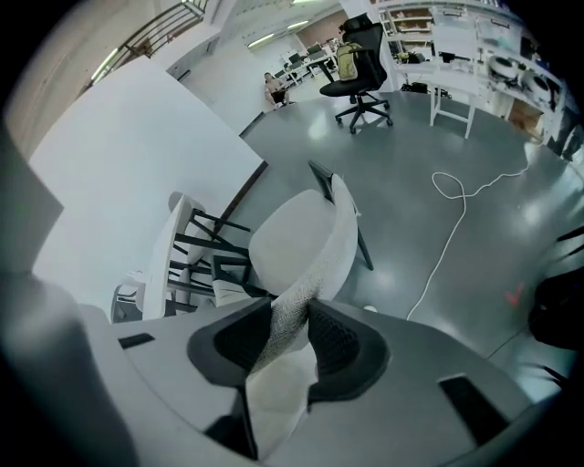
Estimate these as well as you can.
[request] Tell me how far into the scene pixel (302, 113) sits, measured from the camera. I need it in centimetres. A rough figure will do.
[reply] roughly 202 cm
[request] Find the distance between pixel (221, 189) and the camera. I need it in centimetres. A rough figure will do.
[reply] roughly 158 cm
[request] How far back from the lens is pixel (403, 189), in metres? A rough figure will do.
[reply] roughly 0.76 m
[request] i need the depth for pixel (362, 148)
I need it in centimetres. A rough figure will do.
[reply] roughly 106 cm
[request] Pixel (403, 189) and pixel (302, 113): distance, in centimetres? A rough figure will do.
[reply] roughly 230 cm
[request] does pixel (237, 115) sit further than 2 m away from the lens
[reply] yes
